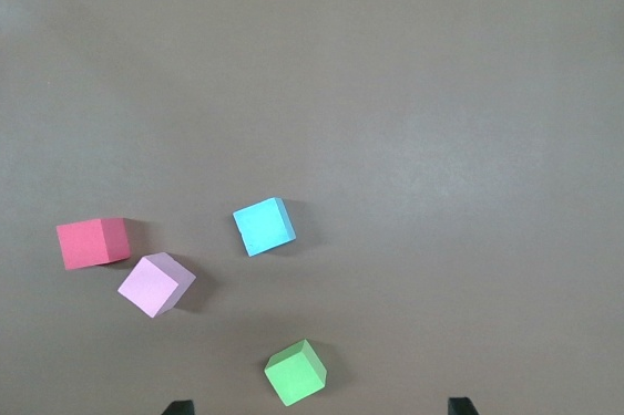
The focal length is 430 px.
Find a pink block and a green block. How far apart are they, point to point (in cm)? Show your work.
Pink block: at (157, 280), depth ≈ 55.8 cm
Green block: at (296, 373), depth ≈ 57.3 cm
Difference across the image ≈ 21.9 cm
Depth difference = 57.3 - 55.8 = 1.5 cm
Distance = √(difference across the image² + depth difference²) = √(21.9² + 1.5²) = 22.0 cm
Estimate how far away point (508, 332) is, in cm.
62.8
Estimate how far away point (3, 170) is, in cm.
61.0
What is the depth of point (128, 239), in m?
0.618
